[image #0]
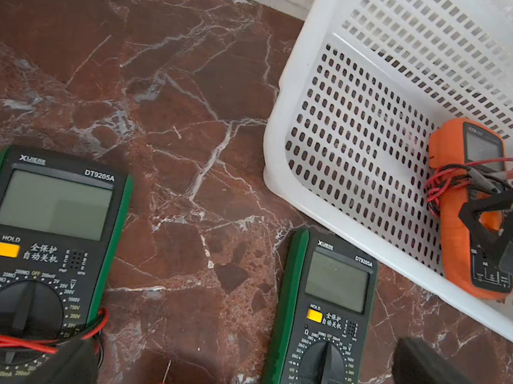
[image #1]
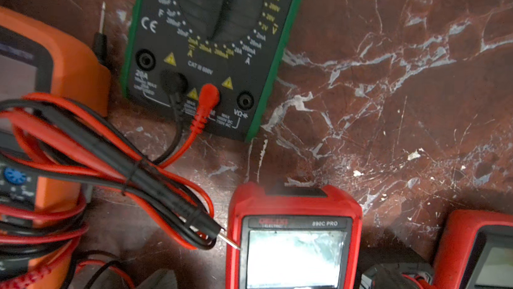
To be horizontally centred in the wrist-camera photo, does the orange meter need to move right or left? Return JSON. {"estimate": "right"}
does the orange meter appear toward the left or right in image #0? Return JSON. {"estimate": "right"}
